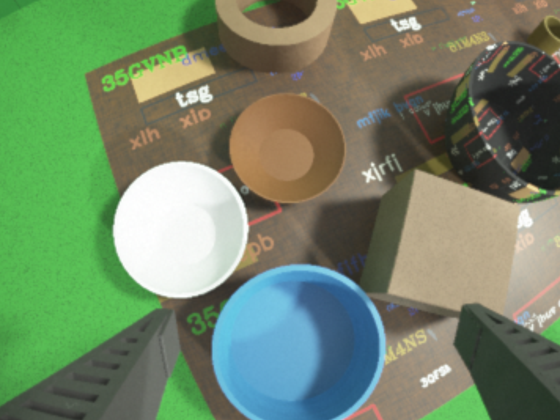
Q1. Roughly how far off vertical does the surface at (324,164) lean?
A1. roughly 48 deg

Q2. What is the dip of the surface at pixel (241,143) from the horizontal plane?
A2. roughly 44 deg

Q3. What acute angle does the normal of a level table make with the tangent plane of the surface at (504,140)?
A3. roughly 90 deg

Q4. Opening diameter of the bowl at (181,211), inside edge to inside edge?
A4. roughly 0.10 metres

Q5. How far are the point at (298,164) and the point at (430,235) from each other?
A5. roughly 0.13 metres

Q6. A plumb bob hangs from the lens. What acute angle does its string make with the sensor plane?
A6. roughly 78 deg

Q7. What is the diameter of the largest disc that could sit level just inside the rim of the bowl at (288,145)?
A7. roughly 0.09 metres

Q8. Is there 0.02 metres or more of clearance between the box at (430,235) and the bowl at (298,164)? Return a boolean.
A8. true

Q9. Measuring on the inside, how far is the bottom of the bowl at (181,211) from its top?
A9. roughly 0.03 metres

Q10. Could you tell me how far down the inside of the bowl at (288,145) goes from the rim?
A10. roughly 0.02 metres

